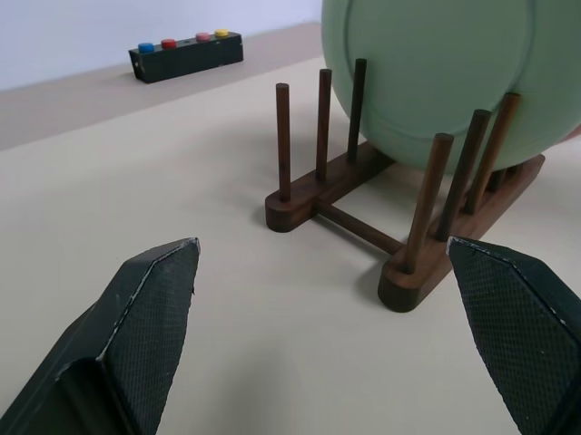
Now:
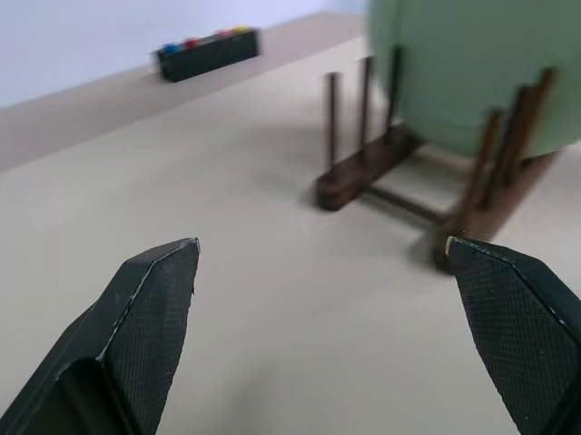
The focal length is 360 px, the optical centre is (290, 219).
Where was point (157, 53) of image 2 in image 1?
[130, 52]
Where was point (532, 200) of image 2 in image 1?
[493, 232]
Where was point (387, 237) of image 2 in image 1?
[336, 265]
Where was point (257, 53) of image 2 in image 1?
[236, 60]
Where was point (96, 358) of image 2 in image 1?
on the gripper
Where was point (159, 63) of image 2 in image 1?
[131, 63]
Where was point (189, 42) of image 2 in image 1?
[166, 43]
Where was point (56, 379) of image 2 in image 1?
on the gripper
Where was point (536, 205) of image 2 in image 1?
[497, 237]
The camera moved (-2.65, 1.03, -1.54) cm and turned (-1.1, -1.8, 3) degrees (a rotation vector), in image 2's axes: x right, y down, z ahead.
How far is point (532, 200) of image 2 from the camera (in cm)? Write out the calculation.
In image 1: (493, 232)
Lens distortion: small
Without the rotation = (493, 232) rotated by (1.1, 1.8, -3) degrees = (508, 214)
Parallax in x = 508 − 532 = -24 px
Pixels from centre = 508 − 290 = 218 px
Depth = (focal length × move right − pixels from centre × move ahead) ÷ parallax = (360 × (-2.65) − 218 × (-1.54)) ÷ (-24) = (-954 − (-335.72)) ÷ (-24) = -618.28 ÷ (-24) = 25.8 cm
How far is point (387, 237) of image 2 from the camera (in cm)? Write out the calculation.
In image 1: (336, 265)
Lens distortion: small
Without the rotation = (336, 265) rotated by (1.1, 1.8, -3) degrees = (350, 255)
Parallax in x = 350 − 387 = -37 px
Pixels from centre = 350 − 290 = 60 px
Depth = (focal length × move right − pixels from centre × move ahead) ÷ parallax = (360 × (-2.65) − 60 × (-1.54)) ÷ (-37) = (-954 − (-92.4)) ÷ (-37) = -861.6 ÷ (-37) = 23.3 cm
